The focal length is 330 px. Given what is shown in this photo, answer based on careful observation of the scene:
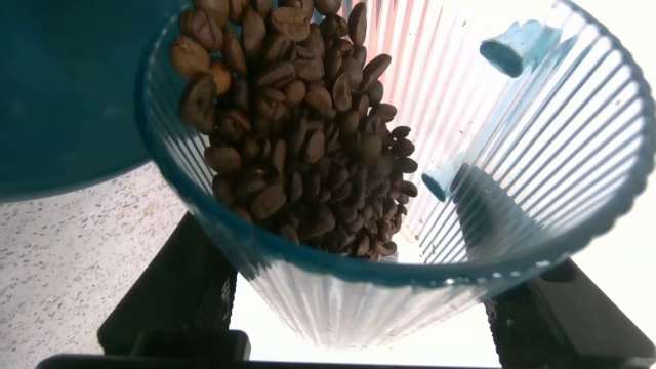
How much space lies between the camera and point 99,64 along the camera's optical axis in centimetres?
10.1

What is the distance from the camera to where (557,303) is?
0.245 feet

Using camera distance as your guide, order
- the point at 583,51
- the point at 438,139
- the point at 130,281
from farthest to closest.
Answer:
the point at 130,281, the point at 438,139, the point at 583,51

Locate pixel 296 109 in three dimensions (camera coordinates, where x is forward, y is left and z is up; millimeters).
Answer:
(103, 9, 24)

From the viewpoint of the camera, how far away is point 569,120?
95 millimetres

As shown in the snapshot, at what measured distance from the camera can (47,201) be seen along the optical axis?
17.6 cm

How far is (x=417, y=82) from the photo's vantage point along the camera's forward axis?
130mm

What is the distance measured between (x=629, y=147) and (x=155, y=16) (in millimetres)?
143

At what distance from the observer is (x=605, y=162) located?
8.1 cm

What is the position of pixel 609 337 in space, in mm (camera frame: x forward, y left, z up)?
(68, -58, -31)

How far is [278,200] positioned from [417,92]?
7.5 centimetres

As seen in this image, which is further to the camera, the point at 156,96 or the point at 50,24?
the point at 50,24

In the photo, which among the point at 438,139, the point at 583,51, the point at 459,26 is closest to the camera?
the point at 583,51

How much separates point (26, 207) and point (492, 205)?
0.217m

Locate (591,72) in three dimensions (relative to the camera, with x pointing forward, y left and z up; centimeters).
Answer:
(9.1, -7.4, 3.2)

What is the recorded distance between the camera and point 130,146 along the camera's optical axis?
0.311 ft

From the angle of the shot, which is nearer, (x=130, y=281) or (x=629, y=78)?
(x=629, y=78)

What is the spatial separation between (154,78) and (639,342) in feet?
0.382

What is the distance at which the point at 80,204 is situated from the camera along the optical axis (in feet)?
0.646

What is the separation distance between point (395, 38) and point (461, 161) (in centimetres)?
5.4

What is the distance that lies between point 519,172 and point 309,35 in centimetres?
8.1

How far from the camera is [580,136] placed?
0.090 m

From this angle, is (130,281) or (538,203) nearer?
(538,203)
